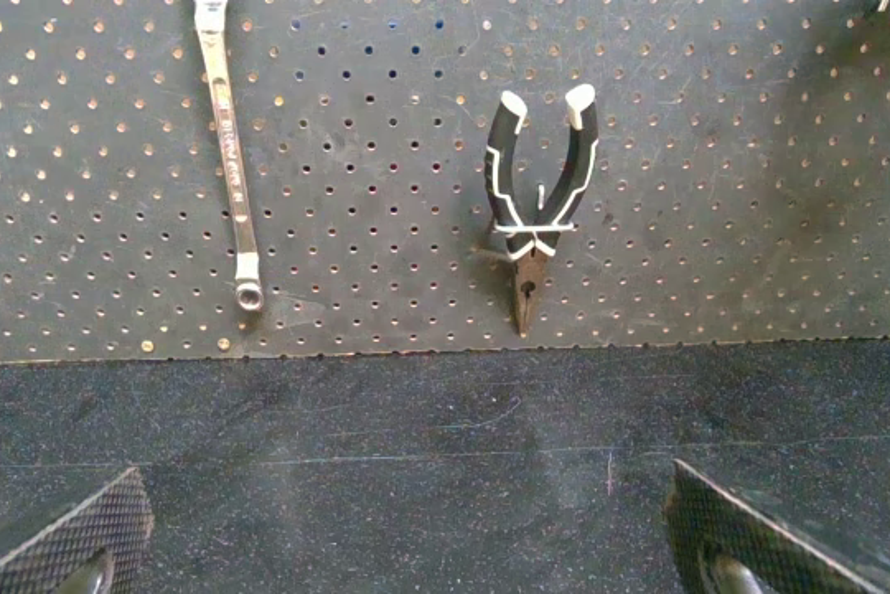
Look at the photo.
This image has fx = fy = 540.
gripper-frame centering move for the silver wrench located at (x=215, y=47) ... Left 10 centimeters / up 7 centimeters
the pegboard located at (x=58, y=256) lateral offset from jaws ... Left 23 centimeters
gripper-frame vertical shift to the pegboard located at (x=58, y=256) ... Down 5 centimeters
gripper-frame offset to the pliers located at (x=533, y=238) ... Right 7 centimeters / down 3 centimeters / forward 23 centimeters
